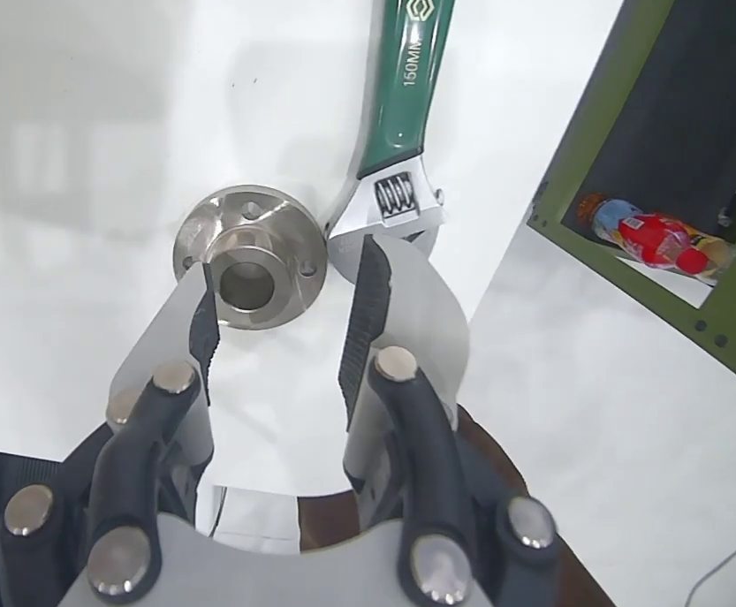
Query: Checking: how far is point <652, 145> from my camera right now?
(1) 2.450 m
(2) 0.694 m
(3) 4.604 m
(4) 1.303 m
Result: 2
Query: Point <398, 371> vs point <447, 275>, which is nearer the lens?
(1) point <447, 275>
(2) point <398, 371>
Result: 2
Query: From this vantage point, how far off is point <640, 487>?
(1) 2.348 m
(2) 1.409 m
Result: 2
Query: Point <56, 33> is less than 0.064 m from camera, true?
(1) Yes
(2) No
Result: 2
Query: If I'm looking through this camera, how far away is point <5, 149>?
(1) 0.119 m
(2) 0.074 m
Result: 1
